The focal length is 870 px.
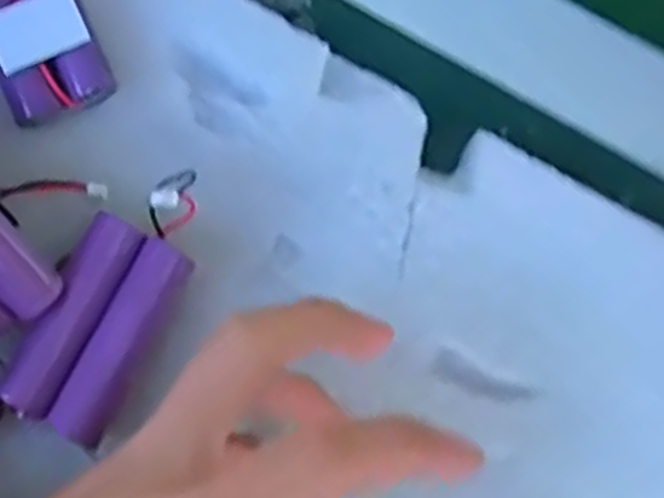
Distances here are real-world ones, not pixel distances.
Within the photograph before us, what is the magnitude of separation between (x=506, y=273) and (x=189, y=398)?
0.125 m

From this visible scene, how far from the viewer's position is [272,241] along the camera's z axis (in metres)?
0.295

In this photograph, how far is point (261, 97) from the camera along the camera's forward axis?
0.300m

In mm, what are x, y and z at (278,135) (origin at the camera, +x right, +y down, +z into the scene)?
(-18, -38, 300)

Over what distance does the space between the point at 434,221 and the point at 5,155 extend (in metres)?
0.144

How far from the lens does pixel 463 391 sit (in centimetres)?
29.7

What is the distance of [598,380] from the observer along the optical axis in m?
0.304

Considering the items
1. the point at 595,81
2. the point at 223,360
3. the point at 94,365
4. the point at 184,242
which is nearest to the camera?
the point at 223,360

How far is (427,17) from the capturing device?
0.337 meters

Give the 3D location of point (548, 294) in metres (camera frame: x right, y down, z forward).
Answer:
(0.066, 0.013, 0.306)

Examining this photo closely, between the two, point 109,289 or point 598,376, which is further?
point 598,376

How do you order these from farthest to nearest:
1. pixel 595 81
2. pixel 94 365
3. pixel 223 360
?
1. pixel 595 81
2. pixel 94 365
3. pixel 223 360

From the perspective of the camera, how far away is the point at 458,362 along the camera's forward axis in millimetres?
298

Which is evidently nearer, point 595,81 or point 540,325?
point 540,325

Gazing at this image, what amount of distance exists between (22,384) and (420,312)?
0.420ft

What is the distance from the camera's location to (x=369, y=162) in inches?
11.92

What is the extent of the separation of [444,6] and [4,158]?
0.172 m

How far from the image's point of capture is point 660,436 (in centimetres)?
30.3

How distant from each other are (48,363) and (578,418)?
164 millimetres

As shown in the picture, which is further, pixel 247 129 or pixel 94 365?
pixel 247 129

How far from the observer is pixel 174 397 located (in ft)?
0.735

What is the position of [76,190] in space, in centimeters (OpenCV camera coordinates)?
(-8.3, -1.9, 27.7)

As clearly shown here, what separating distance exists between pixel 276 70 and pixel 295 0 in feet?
0.113
